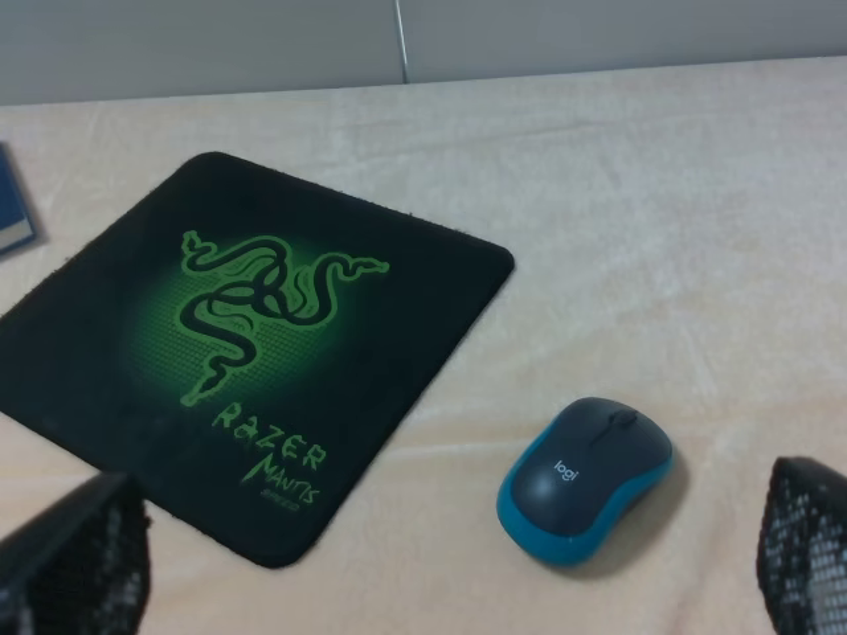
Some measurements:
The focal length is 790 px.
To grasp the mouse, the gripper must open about 5.3cm.
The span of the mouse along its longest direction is 9.0cm.
